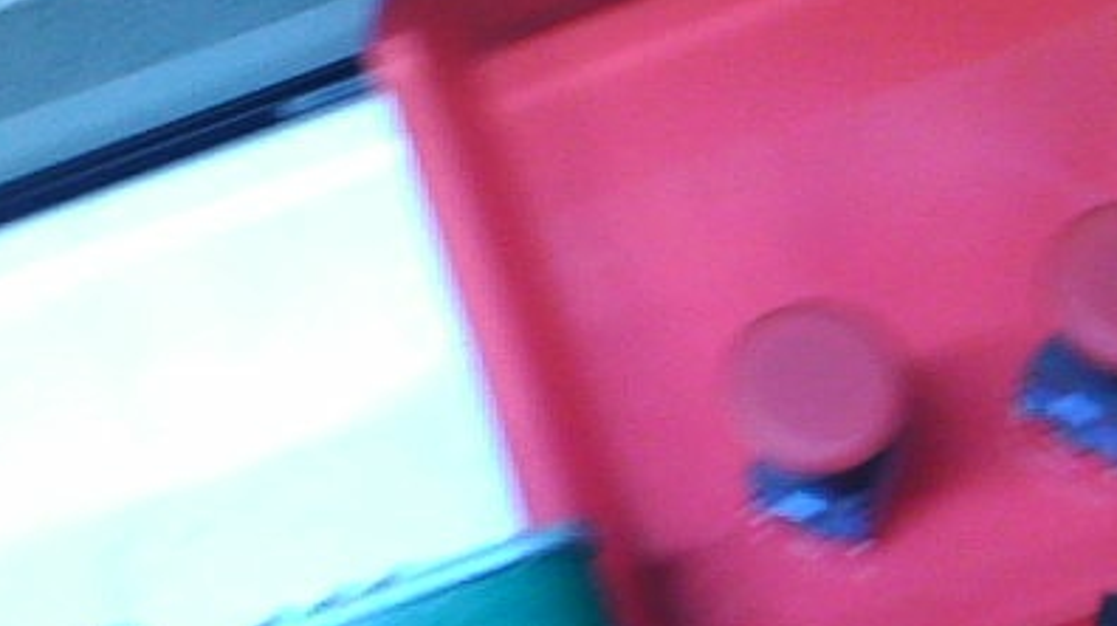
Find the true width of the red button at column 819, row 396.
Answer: 3.5cm
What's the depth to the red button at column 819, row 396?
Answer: 28.3cm
